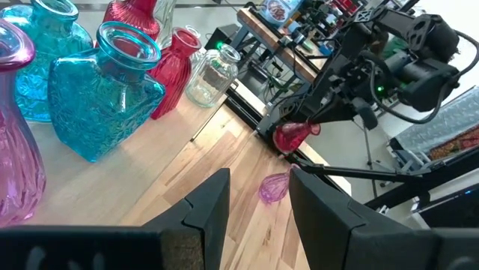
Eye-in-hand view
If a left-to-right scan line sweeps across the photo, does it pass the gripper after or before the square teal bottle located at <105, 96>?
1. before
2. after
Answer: 2.
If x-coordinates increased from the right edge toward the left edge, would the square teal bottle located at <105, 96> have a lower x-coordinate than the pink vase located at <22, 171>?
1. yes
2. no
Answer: 1.
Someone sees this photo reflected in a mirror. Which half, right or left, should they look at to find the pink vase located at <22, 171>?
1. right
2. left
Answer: 1.
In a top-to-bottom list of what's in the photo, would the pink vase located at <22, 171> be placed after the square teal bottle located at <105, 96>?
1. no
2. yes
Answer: 2.
